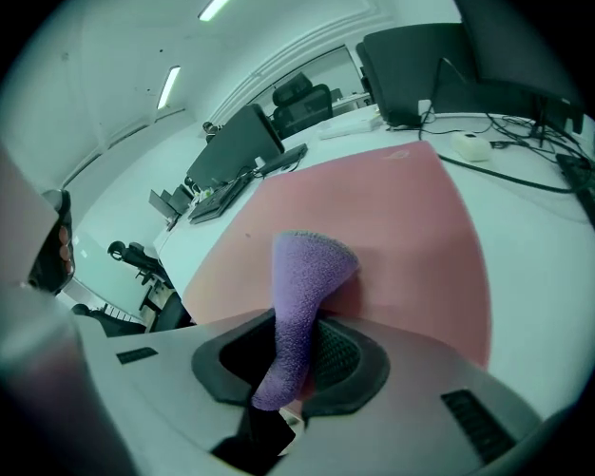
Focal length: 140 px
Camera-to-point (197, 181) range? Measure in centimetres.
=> 87.9 cm
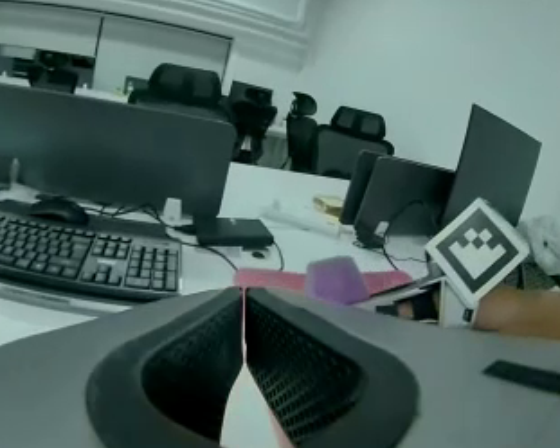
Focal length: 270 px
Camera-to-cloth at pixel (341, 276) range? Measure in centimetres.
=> 31.3 cm
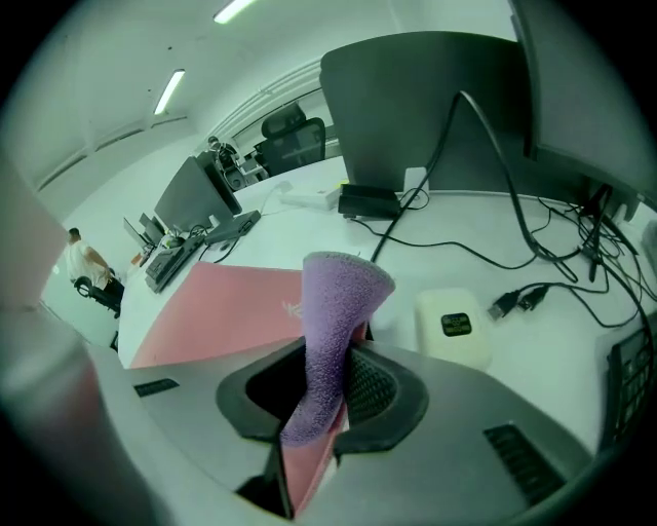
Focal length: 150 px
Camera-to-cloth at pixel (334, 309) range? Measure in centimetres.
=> 8.5 cm
